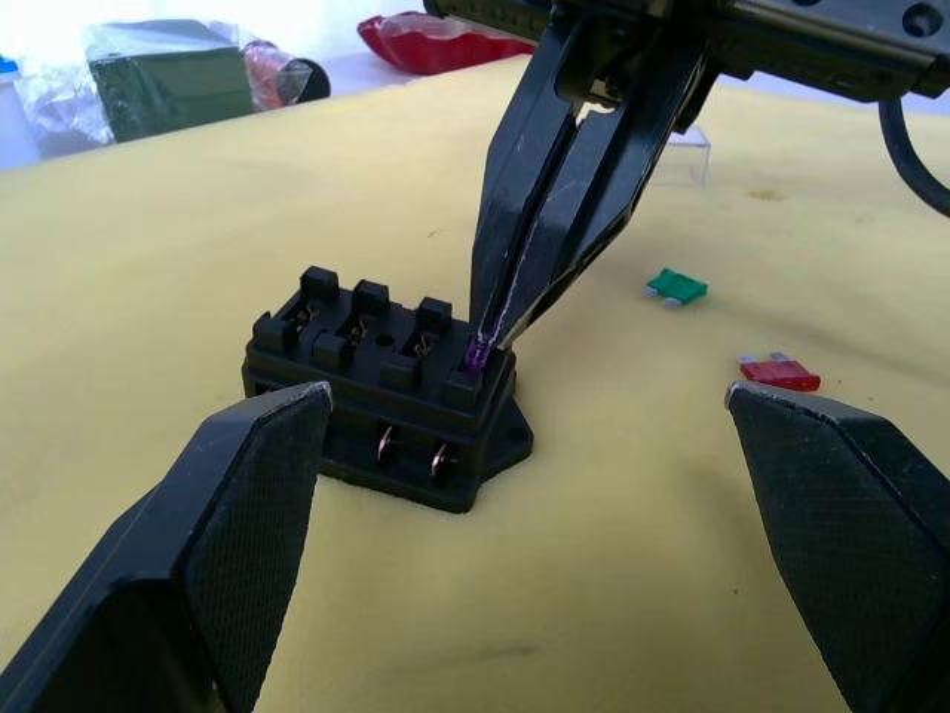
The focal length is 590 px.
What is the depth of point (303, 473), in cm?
9.0
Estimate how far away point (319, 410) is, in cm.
9.8
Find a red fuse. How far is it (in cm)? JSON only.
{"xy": [780, 373], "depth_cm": 17.0}
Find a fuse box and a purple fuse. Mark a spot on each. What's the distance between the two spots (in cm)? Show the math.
Fuse box: pixel (382, 388), depth ~ 13.7 cm
Purple fuse: pixel (478, 354), depth ~ 13.6 cm
Gap across the image ~ 2.4 cm
Depth gap = 13.7 - 13.6 = 0.1 cm
Distance = sqrt(gap across the image**2 + depth gap**2) = sqrt(2.4**2 + 0.1**2) = 2.4 cm
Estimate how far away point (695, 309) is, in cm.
21.0
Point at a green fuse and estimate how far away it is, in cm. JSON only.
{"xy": [674, 287], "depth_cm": 21.4}
